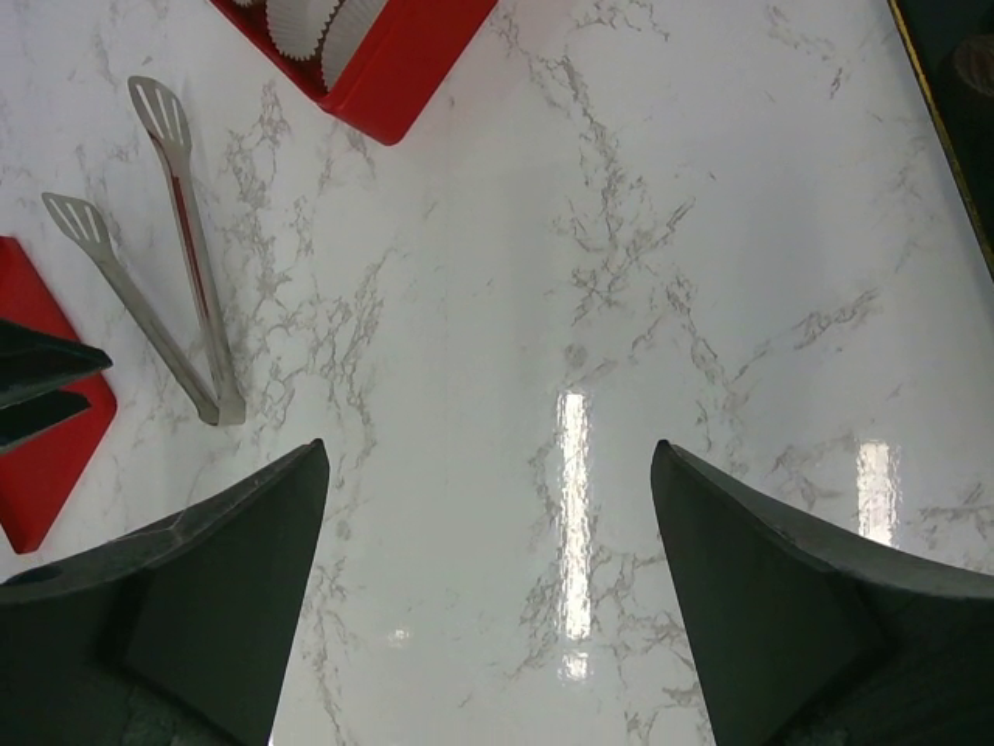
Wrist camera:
hand lateral shift for the red box at [420, 38]	left: 3.7cm
gripper advance to level with the red box at [420, 38]	27.6cm
